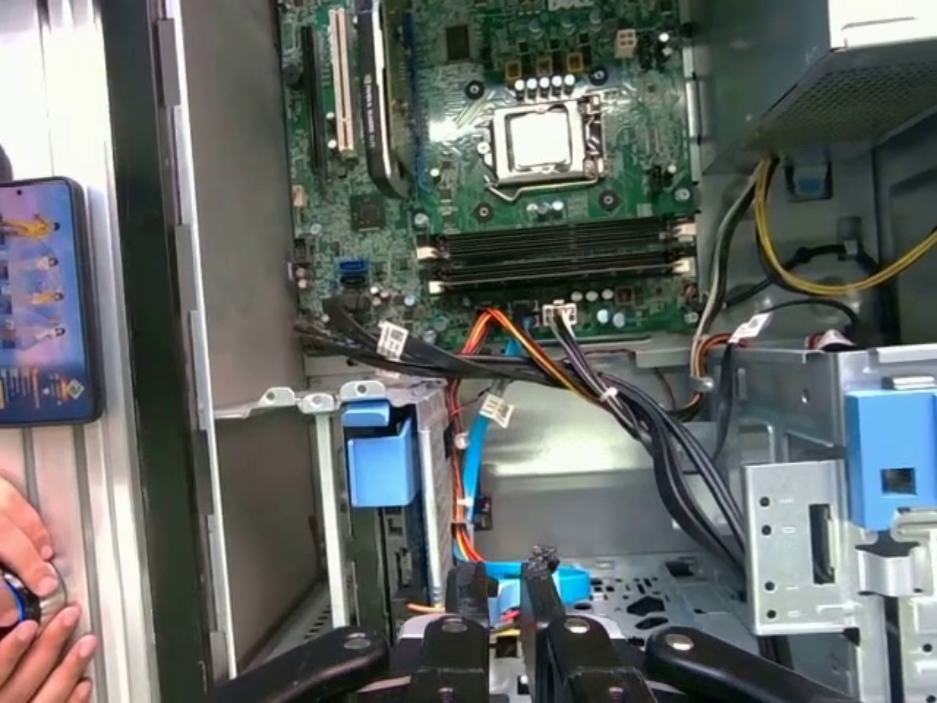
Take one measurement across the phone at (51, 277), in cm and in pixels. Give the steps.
Actual size ≈ 16.4 cm
Edges: (51, 179), (51, 423)
Size in pixels = 423 − 179 = 244 px
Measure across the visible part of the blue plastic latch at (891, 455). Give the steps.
Actual size ≈ 4.4 cm
Edges: (891, 391), (891, 523)
Size in pixels = 523 − 391 = 132 px
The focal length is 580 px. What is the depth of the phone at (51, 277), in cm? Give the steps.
Depth = focal length × actual size / size in pixels = 580 × 16.4 / 244 = 39.0 cm
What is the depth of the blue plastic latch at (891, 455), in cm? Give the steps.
Depth = focal length × actual size / size in pixels = 580 × 4.4 / 132 = 19.3 cm
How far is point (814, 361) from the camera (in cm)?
21.3
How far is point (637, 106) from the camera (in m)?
0.34
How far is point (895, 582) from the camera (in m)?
0.19
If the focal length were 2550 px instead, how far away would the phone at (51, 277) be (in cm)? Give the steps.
Depth = focal length × actual size / size in pixels = 2550 × 16.4 / 244 = 171.4 cm
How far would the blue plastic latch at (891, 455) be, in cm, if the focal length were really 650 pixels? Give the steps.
Depth = focal length × actual size / size in pixels = 650 × 4.4 / 132 = 21.7 cm
